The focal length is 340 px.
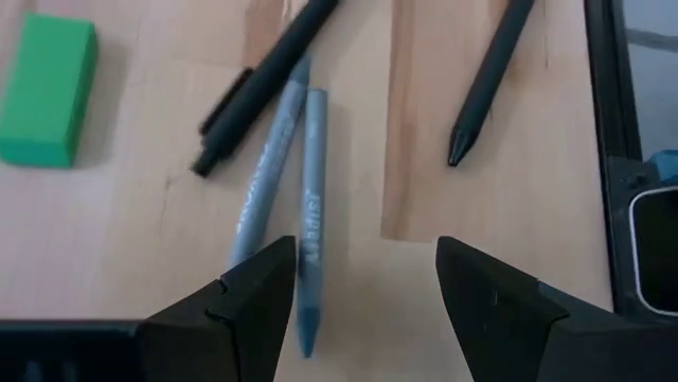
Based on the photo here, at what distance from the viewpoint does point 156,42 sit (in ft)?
0.41

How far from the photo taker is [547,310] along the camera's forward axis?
0.206ft

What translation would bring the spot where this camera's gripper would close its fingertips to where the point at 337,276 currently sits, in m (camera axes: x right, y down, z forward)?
(-0.011, 0.009, 0.007)

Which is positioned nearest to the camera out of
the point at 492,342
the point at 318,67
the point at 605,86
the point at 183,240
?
the point at 492,342

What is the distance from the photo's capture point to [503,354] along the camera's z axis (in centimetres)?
7.2

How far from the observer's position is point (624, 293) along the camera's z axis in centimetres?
12.7

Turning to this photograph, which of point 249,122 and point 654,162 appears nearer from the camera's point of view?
point 249,122

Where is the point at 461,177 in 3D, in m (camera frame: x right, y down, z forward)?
(0.046, -0.006, 0.133)

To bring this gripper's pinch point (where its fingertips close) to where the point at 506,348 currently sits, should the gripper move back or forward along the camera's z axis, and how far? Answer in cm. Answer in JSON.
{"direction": "back", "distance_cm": 3.8}

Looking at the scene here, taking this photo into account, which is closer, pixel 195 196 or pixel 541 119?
pixel 195 196

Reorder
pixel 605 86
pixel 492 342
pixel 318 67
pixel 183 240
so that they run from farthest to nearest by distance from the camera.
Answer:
pixel 605 86 → pixel 318 67 → pixel 183 240 → pixel 492 342

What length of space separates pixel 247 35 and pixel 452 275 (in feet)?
0.37

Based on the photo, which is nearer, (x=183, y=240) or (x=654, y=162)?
(x=183, y=240)

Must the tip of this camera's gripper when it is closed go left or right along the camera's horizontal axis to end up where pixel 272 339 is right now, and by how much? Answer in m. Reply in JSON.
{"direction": "left", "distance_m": 0.026}

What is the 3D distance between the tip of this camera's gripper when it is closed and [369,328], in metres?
0.03

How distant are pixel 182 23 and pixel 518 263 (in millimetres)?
155

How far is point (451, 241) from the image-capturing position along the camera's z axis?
0.334ft

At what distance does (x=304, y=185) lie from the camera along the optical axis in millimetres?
118

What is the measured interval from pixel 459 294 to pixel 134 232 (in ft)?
0.33

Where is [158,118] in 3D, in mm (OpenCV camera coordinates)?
(-63, -26, 118)

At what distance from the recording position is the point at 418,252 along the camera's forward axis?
0.12m

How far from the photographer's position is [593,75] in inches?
6.07

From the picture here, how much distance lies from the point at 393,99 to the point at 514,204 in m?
0.06

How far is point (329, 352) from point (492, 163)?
93 mm

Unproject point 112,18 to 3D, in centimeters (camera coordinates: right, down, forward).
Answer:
(-8.3, -6.4, 12.3)

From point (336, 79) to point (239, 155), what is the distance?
0.155 feet

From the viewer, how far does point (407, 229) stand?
0.12m
